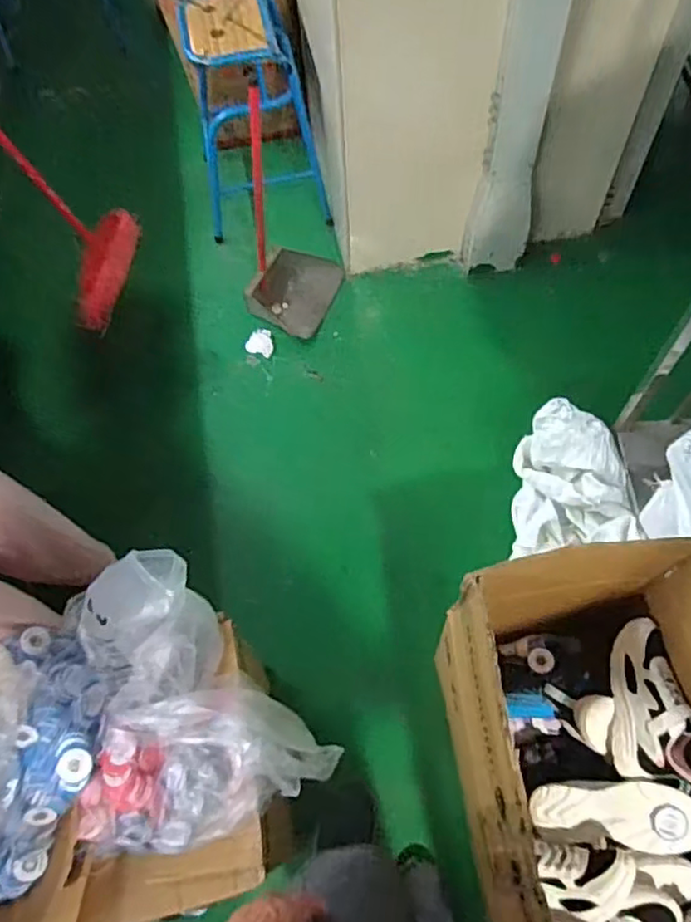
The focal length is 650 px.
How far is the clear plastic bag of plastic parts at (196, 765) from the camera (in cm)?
96.7
